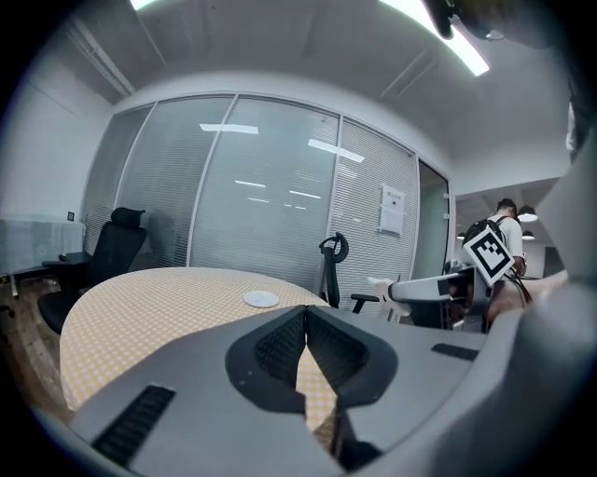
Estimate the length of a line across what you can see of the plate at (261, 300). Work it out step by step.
True size ~ 15.1 cm
Edges: (242, 299), (278, 299)
Size in pixels = 278 - 242 = 36 px
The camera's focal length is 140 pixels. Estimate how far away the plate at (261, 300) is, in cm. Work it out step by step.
Distance = focal length * true size / size in pixels = 140 * 15.1 / 36 = 58.7 cm
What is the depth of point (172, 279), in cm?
52.8
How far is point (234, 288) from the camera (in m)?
0.632
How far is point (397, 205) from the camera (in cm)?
130.3
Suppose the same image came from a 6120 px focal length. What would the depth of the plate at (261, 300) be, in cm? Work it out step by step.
Distance = focal length * true size / size in pixels = 6120 * 15.1 / 36 = 2567.0 cm
